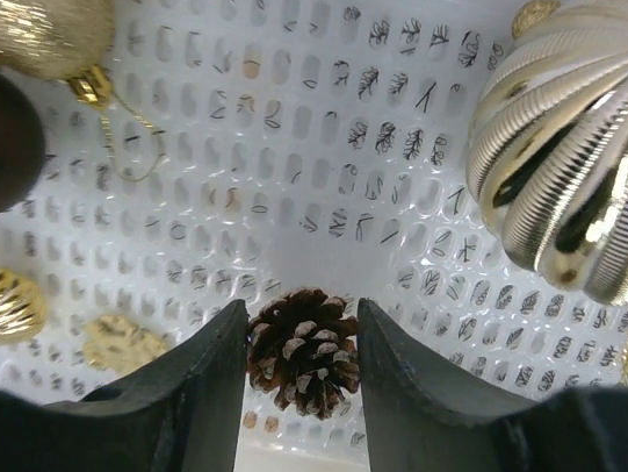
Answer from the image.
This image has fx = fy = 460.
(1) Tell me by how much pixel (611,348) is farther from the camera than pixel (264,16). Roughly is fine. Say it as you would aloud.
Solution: Three centimetres.
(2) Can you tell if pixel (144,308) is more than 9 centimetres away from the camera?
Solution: Yes.
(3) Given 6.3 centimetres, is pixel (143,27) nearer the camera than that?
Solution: No.
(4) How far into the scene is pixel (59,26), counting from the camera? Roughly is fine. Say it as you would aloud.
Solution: Twelve centimetres.
